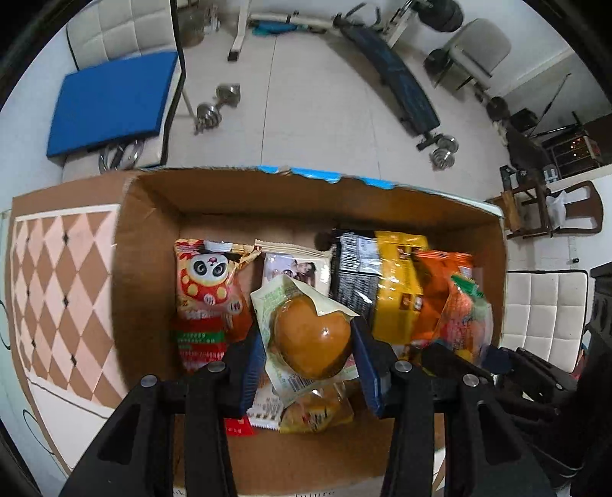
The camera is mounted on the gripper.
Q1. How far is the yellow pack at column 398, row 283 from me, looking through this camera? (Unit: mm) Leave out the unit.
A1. 218

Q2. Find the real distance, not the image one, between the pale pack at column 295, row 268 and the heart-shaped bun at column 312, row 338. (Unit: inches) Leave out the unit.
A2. 4.0

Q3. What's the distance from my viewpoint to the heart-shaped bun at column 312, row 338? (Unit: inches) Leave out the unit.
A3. 4.3

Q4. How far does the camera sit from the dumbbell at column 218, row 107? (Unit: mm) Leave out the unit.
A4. 992

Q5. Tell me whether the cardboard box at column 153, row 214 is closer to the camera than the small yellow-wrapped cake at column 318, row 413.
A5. yep

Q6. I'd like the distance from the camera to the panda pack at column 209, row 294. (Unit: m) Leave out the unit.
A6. 0.176

